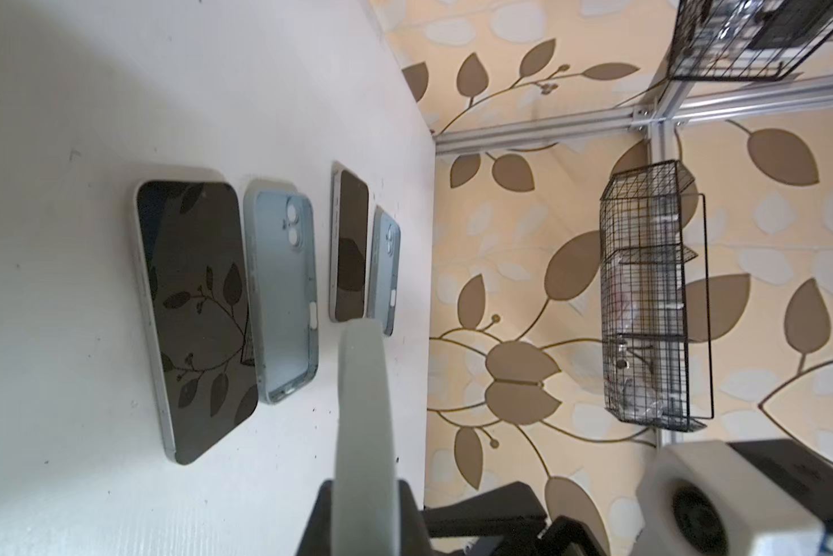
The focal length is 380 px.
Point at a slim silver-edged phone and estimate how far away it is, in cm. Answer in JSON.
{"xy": [349, 188], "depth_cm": 39.8}
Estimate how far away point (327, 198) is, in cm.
37.5
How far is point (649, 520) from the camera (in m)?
0.129
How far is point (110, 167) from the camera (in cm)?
18.0
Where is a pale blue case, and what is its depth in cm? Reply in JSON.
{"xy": [277, 261], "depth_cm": 29.5}
